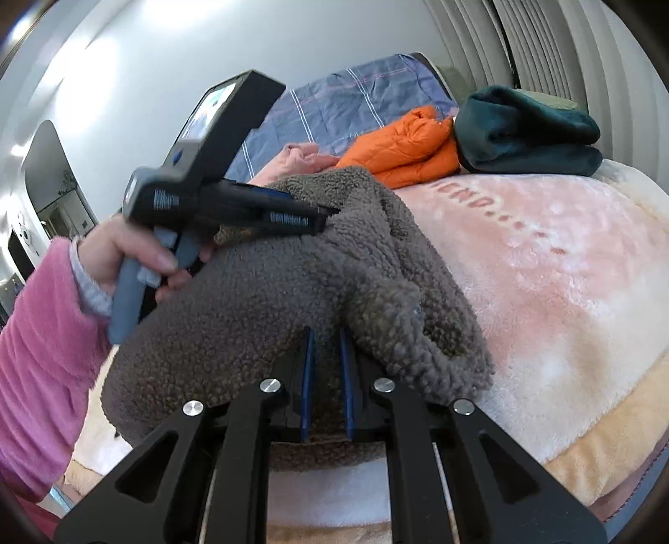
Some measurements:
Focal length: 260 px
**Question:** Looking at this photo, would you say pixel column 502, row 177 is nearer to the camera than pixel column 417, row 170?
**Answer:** yes

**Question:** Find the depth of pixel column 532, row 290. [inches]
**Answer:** 6.1in

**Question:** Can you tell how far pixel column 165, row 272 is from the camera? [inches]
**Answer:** 5.3in

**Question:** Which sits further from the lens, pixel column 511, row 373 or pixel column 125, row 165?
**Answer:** pixel column 125, row 165

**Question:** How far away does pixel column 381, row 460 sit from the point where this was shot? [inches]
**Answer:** 4.9in

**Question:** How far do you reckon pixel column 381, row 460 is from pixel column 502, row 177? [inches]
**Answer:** 14.1in

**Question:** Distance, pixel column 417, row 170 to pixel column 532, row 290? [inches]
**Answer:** 11.1in

